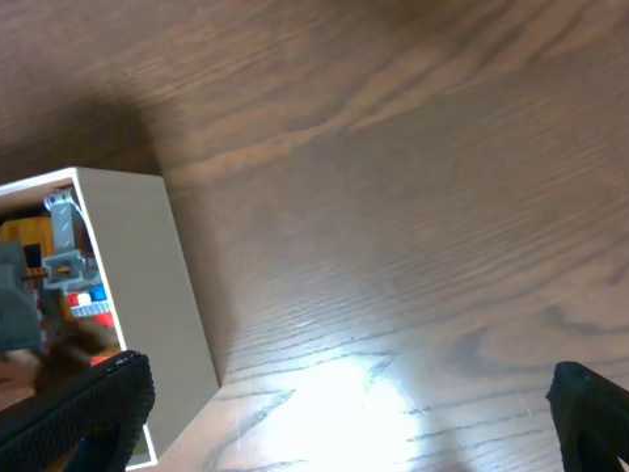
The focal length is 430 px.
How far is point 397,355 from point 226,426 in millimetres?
158

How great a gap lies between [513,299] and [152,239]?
0.276m

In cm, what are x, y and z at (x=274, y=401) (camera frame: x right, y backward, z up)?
(-3.2, -35.7, -13.8)

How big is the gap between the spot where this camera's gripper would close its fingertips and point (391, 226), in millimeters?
246

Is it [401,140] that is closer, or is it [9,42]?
[401,140]

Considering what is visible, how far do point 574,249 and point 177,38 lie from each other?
0.353 meters

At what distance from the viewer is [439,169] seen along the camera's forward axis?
12.66 inches

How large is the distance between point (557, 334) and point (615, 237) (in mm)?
86

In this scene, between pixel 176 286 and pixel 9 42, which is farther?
pixel 9 42

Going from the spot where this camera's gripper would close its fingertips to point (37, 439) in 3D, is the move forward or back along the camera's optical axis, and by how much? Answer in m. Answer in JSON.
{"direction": "back", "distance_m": 0.026}

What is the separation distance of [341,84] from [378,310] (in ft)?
0.589

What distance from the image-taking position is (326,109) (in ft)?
1.091

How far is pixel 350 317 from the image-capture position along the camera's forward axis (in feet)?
1.120

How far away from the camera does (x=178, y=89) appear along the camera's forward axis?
1.151ft

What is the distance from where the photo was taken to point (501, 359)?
324mm

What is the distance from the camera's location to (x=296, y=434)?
0.356m

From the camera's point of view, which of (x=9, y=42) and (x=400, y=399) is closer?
(x=400, y=399)

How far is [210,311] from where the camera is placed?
36.0 cm

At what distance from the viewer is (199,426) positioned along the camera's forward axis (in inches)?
14.54

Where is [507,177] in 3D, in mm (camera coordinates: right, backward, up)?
(148, -314, 45)

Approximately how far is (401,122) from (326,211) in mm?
90

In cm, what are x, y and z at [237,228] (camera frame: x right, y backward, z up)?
(-6.1, -35.1, 0.6)

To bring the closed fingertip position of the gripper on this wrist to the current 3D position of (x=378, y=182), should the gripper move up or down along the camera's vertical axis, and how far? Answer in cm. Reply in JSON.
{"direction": "up", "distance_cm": 7.6}

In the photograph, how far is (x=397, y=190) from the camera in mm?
328

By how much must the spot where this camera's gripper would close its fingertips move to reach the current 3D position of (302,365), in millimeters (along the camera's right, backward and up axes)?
(-17, -256, -71)
